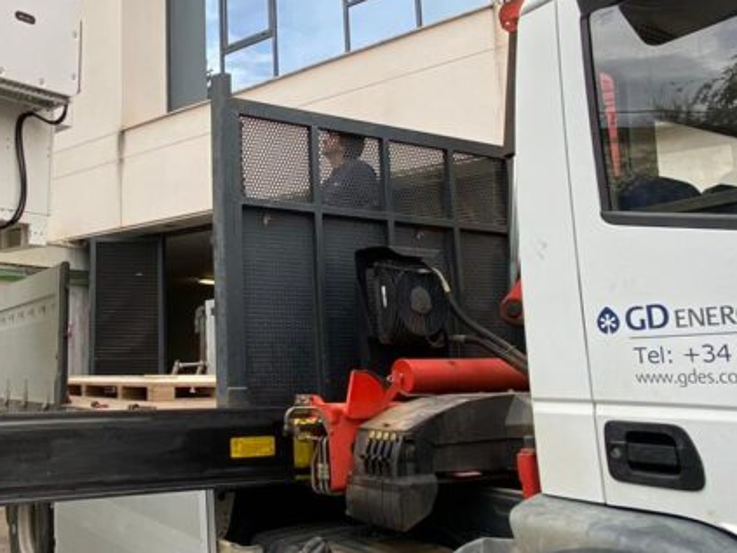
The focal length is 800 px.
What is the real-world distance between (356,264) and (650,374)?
1.71 metres

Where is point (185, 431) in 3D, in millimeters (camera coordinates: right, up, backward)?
(-637, -533, -2723)

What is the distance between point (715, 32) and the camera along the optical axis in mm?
1927

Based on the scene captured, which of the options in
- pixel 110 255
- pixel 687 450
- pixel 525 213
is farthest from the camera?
pixel 110 255

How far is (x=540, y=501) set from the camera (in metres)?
2.10

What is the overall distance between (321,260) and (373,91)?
4.69m

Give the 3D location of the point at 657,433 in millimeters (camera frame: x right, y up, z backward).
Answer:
(583, -327, -1932)

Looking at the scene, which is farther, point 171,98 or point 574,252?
point 171,98

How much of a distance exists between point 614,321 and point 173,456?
1467mm

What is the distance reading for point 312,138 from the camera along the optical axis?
357cm

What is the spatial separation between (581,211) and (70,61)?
2189mm

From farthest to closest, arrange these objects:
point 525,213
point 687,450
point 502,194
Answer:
point 502,194 → point 525,213 → point 687,450

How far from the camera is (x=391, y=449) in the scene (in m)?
2.67

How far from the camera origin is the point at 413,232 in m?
3.99

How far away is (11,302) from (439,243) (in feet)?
13.1

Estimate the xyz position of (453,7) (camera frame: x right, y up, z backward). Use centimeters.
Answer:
(73, 253, -780)

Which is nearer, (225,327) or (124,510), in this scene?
(225,327)

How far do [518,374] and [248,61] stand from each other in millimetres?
7200

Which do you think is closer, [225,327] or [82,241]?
[225,327]

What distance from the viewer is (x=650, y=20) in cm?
200

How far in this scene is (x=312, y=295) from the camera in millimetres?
3472

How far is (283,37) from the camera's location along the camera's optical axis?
926cm

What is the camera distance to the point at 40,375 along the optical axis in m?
5.58
